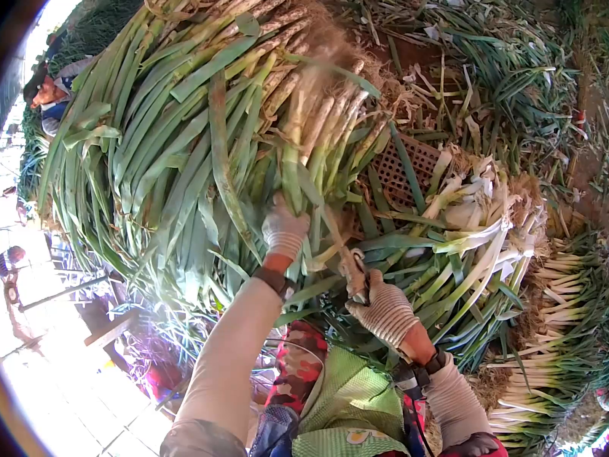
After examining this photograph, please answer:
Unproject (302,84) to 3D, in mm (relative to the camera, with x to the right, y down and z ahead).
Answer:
(-11, -303, 430)

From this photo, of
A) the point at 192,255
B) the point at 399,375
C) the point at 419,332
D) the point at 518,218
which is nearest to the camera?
the point at 399,375

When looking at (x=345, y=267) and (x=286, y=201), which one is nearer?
(x=345, y=267)

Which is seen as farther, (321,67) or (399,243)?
(399,243)

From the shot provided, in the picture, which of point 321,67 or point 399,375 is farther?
point 321,67

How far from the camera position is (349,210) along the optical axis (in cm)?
68.3

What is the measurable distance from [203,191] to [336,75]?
414 mm

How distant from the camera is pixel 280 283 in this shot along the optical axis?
0.380m

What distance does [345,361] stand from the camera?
58.0 cm

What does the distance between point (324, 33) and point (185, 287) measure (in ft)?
2.170

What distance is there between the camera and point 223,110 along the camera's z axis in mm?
338

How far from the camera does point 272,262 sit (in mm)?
393

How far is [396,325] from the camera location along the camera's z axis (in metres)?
0.294

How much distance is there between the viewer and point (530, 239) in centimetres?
42.1

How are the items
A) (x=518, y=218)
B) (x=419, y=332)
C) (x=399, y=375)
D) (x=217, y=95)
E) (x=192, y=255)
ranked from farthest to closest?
(x=518, y=218)
(x=192, y=255)
(x=217, y=95)
(x=419, y=332)
(x=399, y=375)

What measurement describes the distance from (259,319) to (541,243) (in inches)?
28.51

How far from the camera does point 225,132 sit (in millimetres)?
341

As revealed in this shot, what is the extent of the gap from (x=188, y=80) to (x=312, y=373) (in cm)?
68.9

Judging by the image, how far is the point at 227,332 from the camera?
0.925 feet

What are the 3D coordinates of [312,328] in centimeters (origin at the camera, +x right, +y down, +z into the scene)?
(1.9, 31.4, 69.0)

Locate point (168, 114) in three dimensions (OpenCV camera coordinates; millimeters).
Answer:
(-249, -196, 329)

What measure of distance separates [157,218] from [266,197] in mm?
244

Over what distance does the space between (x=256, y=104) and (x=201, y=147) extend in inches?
4.75
